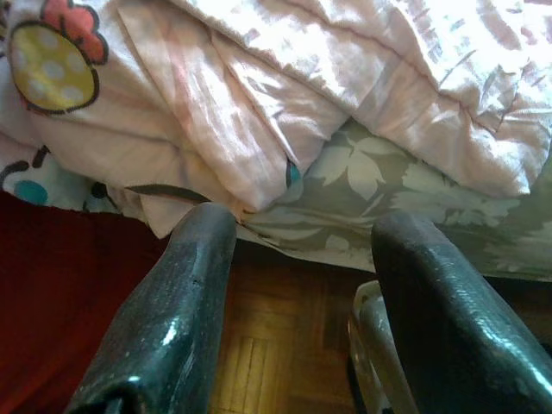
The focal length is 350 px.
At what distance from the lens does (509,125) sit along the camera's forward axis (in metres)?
0.26

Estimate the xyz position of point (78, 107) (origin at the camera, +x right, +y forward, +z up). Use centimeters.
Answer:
(-14.8, 26.2, 7.5)

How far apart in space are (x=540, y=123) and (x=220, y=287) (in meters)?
0.29

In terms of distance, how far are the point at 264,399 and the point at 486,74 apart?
592 millimetres

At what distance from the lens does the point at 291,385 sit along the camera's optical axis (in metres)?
0.61

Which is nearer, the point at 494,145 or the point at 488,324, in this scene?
the point at 488,324

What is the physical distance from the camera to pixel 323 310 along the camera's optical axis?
664 mm

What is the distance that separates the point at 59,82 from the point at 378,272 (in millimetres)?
272

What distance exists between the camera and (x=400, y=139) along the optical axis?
0.906 ft

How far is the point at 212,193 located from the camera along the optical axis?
11.57 inches

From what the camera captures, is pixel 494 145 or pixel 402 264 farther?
pixel 494 145

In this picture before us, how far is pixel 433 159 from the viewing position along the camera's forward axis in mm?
277

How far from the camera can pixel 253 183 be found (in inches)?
10.29

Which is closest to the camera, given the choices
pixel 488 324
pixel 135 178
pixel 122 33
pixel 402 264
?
pixel 488 324

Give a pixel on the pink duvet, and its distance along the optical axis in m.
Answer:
(260, 113), 0.251 m

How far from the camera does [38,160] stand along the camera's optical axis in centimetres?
29.4

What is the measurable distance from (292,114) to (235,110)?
0.140 ft

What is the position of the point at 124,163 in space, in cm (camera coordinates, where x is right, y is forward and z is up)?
(-12.0, 27.9, 3.5)
